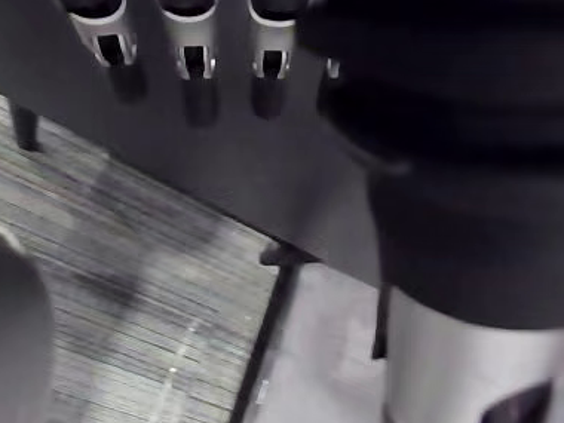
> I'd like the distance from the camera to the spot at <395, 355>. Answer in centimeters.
11 cm
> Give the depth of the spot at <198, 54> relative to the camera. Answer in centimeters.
15 cm
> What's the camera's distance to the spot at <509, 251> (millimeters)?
73 mm
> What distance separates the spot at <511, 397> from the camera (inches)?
4 in
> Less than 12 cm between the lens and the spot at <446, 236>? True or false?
True
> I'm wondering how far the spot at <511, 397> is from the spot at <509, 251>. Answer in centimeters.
3 cm
